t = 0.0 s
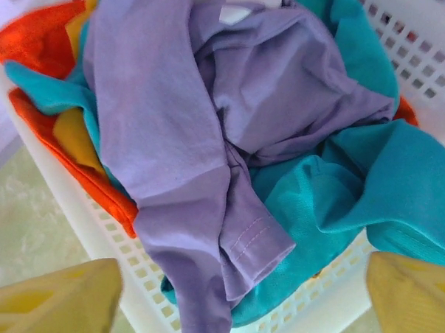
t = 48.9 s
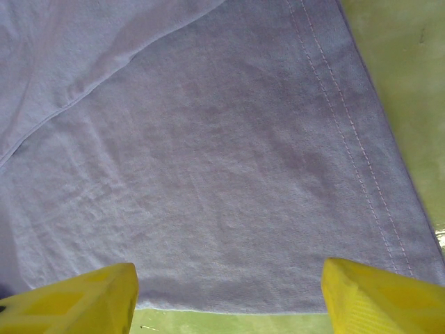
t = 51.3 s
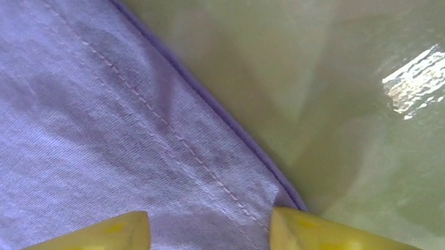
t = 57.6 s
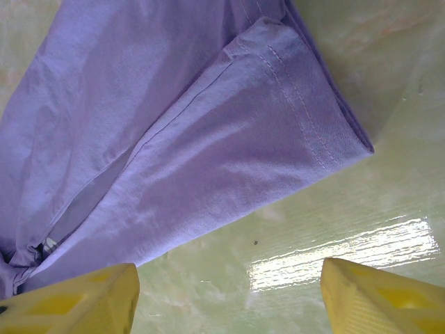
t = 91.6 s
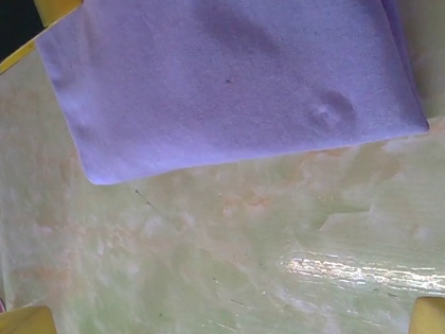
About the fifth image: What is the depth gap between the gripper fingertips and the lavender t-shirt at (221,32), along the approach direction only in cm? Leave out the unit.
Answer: 10.9
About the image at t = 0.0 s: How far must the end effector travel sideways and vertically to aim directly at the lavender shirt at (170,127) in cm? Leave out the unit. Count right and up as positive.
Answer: [-4.2, 1.7]
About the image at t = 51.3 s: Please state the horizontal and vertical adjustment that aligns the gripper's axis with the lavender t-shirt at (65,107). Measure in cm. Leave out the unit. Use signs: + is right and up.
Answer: [-4.7, 2.8]
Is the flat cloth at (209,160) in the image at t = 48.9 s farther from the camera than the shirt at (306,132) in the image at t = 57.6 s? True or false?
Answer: true
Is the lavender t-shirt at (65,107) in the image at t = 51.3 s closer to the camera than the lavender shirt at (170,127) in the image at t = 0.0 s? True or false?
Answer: true
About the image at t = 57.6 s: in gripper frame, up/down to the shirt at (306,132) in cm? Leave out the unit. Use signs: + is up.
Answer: 3.1
